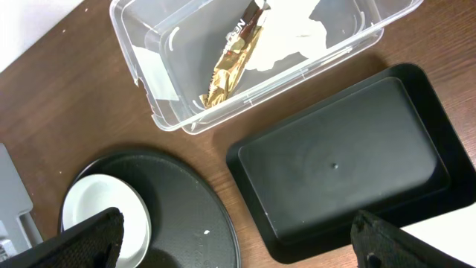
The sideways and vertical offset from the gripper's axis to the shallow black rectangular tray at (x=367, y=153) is 182mm right and 93mm down.
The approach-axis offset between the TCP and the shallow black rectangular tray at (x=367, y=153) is 221mm.
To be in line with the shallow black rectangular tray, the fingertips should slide 182mm right.
